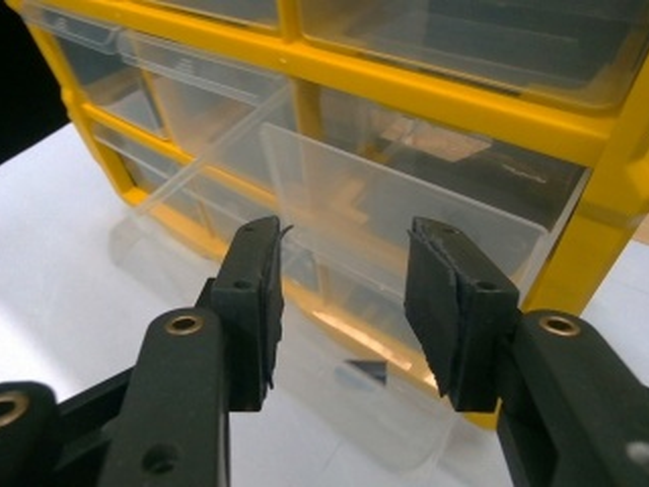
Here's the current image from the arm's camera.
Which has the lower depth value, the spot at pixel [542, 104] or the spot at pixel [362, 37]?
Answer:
The spot at pixel [542, 104].
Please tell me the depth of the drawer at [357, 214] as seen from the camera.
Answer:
Around 17.7 centimetres.
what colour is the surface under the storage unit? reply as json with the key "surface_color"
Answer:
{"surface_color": "white"}
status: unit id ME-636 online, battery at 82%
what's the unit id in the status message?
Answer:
ME-636
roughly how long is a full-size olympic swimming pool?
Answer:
about 50 metres
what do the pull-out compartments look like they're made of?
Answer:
they look like they're made of clear plastic.
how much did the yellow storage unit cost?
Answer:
can't tell from the photo
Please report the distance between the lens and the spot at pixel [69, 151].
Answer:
Around 52.2 centimetres.
